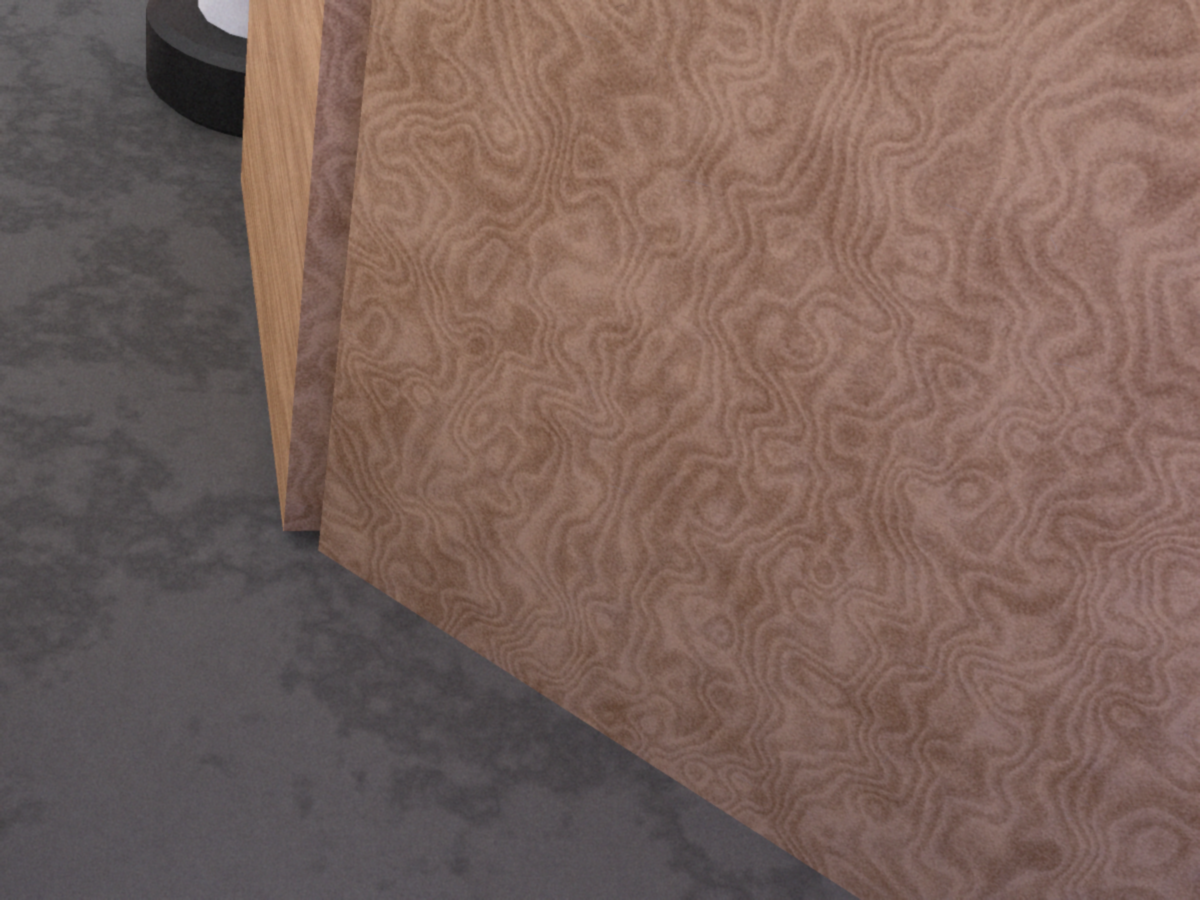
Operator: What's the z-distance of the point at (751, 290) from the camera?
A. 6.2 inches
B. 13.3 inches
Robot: B.
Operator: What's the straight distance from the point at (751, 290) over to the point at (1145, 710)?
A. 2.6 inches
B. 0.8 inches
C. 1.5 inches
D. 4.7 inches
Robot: D.
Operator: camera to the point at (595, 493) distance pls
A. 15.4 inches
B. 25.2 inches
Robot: A.
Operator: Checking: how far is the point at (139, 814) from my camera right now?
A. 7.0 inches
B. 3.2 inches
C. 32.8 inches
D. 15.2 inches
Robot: D.
